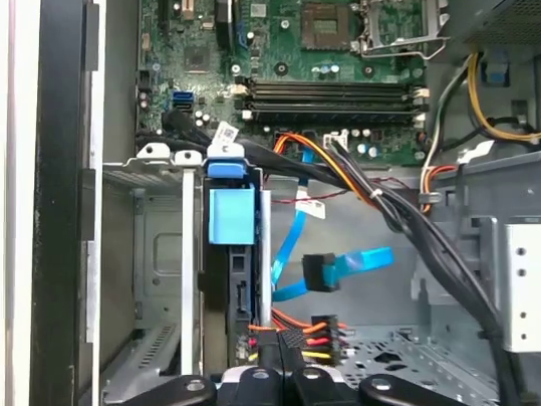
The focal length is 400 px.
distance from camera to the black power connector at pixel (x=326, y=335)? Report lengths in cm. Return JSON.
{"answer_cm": 20}
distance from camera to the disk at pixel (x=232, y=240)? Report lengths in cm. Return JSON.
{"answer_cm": 19}
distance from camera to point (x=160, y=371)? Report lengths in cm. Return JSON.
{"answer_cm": 22}
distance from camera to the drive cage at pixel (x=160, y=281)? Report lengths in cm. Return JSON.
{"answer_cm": 34}
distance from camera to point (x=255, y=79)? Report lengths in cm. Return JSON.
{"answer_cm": 33}
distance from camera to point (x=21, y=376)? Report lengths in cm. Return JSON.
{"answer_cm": 33}
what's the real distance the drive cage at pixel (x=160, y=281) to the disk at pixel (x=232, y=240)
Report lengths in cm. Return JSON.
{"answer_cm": 17}
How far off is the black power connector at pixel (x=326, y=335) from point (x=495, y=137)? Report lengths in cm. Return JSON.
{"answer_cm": 22}
